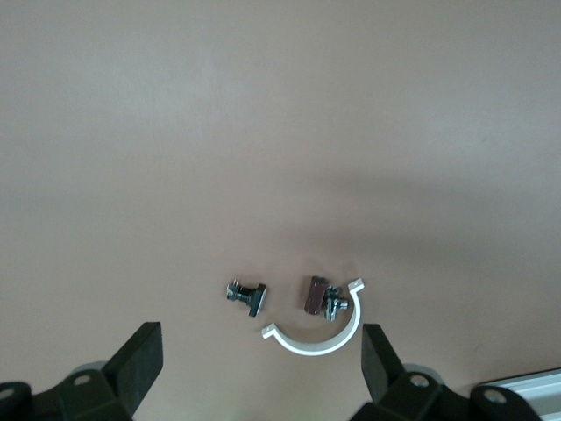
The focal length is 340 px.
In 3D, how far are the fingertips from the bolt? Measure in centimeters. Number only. 44.5
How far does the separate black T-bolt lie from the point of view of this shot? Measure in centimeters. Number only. 58.1
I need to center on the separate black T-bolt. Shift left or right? left
